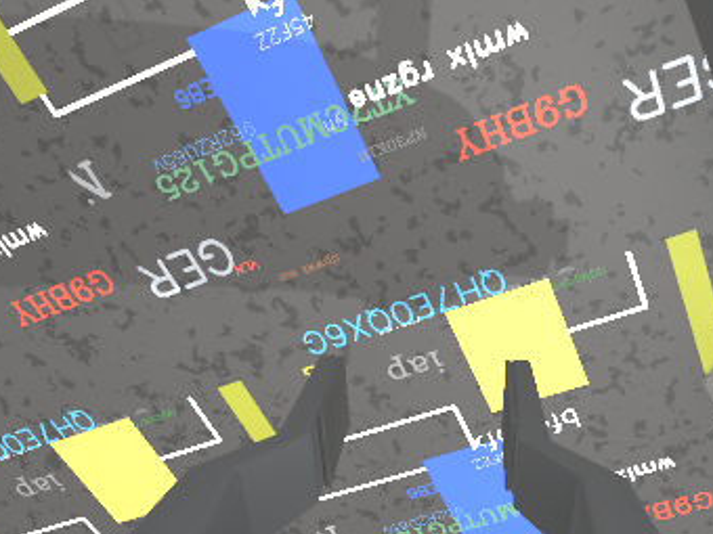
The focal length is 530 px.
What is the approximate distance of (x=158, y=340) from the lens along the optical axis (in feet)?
0.769

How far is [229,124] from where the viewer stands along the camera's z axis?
0.186 meters

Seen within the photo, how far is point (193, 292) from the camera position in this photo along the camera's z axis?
0.722 ft

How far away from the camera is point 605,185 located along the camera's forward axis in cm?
16.4

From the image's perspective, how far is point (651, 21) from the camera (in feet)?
0.454

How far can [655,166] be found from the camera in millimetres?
157

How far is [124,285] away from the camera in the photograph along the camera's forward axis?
0.740 ft

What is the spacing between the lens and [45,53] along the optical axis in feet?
0.622

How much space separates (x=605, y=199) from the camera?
16.6cm
